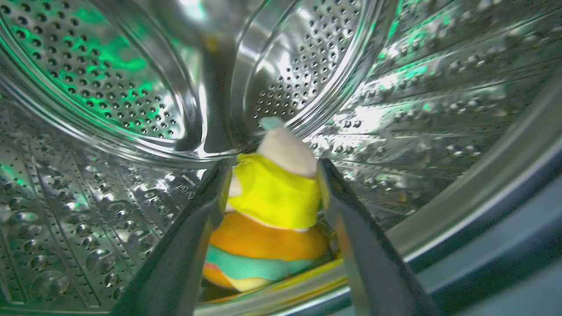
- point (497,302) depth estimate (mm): 87
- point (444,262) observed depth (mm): 100
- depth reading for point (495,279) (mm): 89
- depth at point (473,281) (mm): 94
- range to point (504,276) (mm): 87
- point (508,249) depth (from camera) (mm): 87
